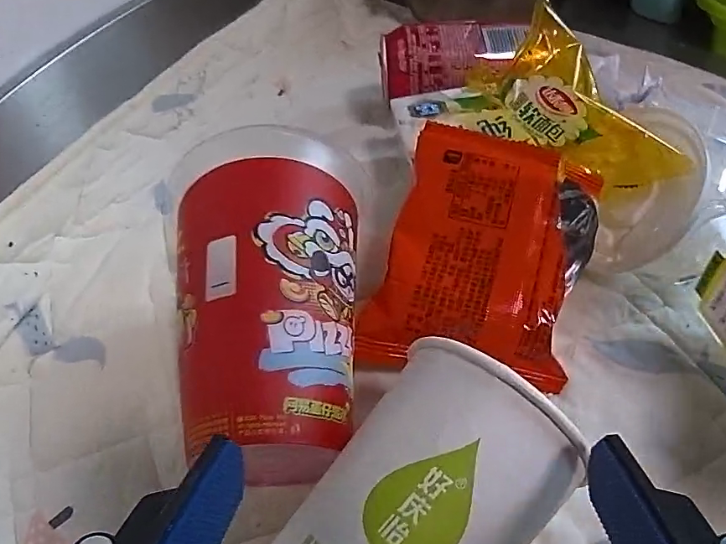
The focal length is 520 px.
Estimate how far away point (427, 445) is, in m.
0.120
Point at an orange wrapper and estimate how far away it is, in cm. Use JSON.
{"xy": [479, 241], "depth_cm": 19.6}
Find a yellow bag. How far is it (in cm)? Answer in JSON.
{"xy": [563, 99], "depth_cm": 20.7}
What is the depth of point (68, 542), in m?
0.158
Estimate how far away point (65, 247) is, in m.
0.252
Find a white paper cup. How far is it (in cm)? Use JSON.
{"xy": [421, 518], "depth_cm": 11.3}
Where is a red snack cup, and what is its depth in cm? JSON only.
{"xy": [261, 308], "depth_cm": 15.4}
